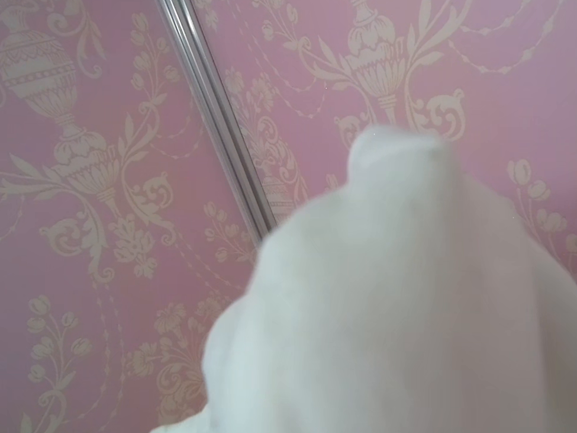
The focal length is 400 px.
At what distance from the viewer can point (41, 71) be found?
21.65 inches

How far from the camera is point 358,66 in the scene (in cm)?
44.6

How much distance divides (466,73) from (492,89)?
0.028 meters

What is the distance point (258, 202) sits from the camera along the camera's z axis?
28.09 inches

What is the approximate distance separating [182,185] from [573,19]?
54.5 cm

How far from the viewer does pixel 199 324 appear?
68.4cm

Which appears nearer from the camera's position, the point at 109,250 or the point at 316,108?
the point at 316,108

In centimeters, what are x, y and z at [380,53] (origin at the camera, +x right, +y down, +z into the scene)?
(10.0, -16.2, 41.7)

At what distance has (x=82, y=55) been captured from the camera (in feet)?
1.892

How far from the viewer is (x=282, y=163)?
63.6 cm

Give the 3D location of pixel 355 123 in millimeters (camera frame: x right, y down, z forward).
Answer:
(85, -107, 486)

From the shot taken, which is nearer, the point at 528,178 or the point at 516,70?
the point at 516,70

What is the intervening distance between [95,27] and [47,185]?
0.697 feet

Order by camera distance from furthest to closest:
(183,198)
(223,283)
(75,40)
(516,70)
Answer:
(223,283) → (183,198) → (75,40) → (516,70)

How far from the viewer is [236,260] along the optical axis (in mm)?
723

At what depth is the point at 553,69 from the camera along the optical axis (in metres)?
0.303

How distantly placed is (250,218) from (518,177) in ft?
1.517

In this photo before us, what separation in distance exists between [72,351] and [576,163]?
633 mm

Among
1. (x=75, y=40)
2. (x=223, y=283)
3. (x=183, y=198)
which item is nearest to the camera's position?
(x=75, y=40)

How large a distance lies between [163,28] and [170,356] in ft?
1.561

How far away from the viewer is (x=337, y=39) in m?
0.453

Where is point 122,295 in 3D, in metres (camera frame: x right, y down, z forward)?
(-0.238, 0.109, 0.613)

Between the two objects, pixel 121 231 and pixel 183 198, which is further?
pixel 183 198
